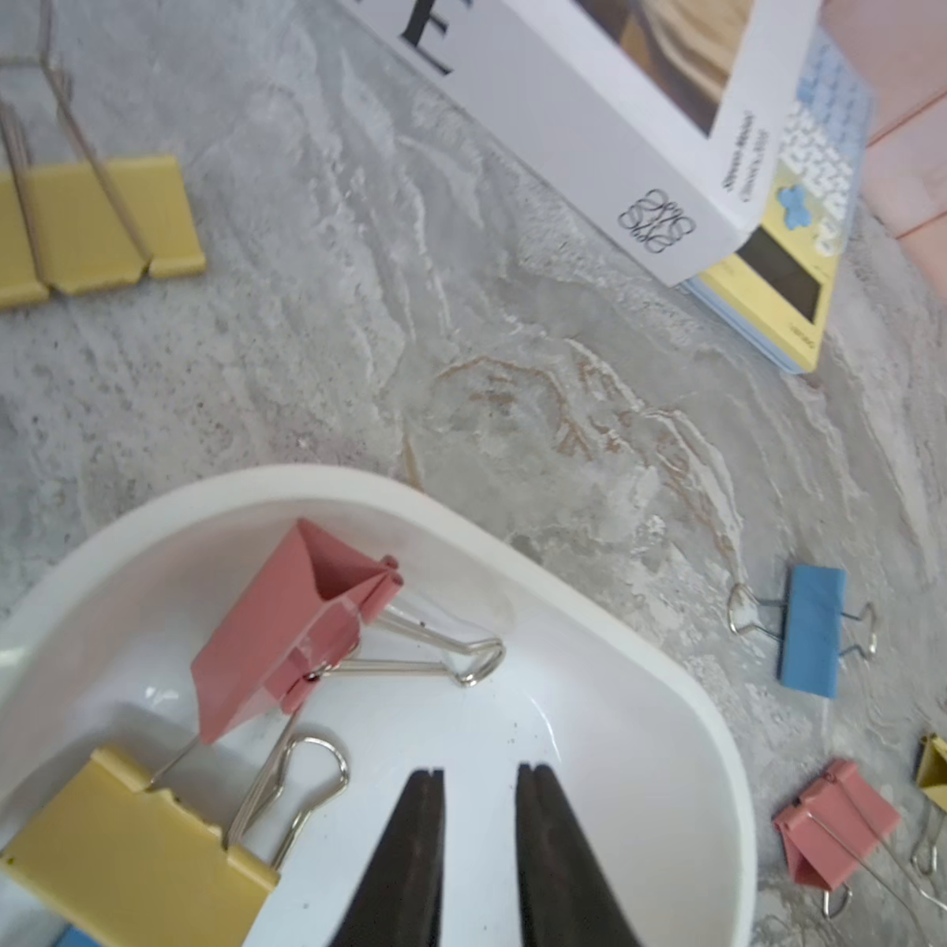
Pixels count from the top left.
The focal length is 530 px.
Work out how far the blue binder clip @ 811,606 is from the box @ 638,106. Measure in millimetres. 189
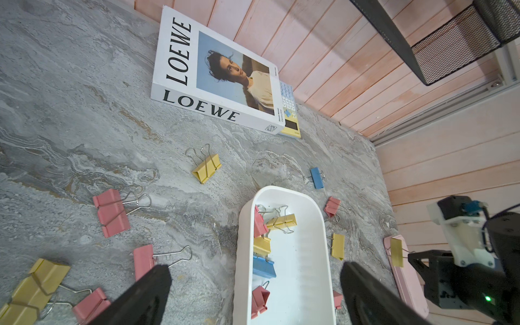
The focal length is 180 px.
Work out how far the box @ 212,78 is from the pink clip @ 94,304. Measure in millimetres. 337
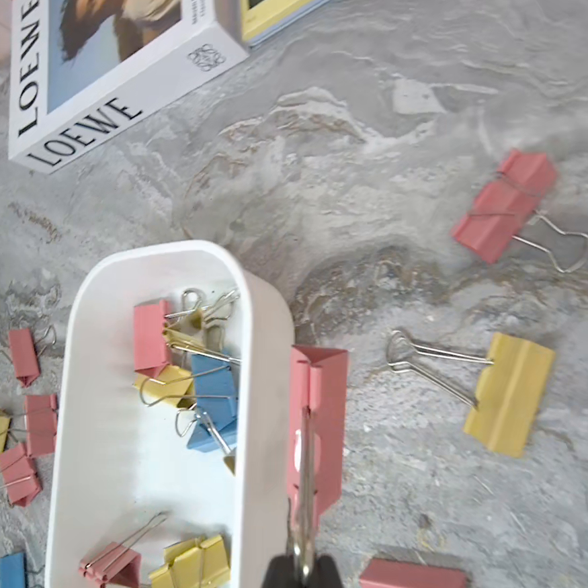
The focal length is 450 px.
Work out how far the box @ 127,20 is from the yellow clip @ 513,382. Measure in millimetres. 387
